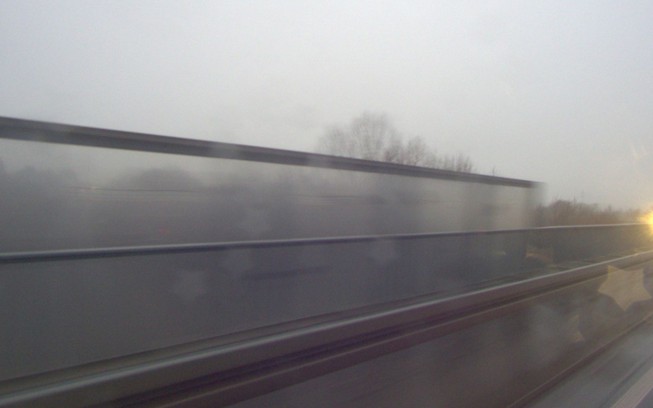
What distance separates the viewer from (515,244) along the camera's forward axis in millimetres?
7003

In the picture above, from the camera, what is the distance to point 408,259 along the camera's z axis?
202 inches

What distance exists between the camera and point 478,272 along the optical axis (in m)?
6.50

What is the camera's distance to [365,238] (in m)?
4.56

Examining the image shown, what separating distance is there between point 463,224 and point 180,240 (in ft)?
14.1

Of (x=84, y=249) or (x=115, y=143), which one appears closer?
(x=84, y=249)

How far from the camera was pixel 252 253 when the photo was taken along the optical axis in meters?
3.79

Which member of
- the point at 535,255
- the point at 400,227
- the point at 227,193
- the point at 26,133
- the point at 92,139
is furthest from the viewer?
the point at 535,255

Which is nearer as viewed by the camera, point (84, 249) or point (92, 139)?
point (84, 249)

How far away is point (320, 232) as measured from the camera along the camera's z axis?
4.36 m

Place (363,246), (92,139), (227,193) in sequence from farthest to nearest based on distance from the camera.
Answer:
(363,246)
(227,193)
(92,139)

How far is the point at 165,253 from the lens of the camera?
10.5ft

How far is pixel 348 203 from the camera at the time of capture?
4.66 m

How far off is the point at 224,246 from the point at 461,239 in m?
3.72

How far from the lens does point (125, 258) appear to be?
3.08m

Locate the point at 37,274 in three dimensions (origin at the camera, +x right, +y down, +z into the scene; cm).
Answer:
(-185, 43, 273)

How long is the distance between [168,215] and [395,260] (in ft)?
8.81

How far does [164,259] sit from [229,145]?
1112mm

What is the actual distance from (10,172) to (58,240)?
1.64ft

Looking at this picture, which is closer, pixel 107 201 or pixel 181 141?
pixel 107 201

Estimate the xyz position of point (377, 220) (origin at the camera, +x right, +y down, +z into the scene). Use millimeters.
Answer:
(597, 179, 4946)

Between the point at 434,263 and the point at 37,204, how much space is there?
4.44m

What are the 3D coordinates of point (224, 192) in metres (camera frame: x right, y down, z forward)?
(-0.89, -0.09, 3.72)
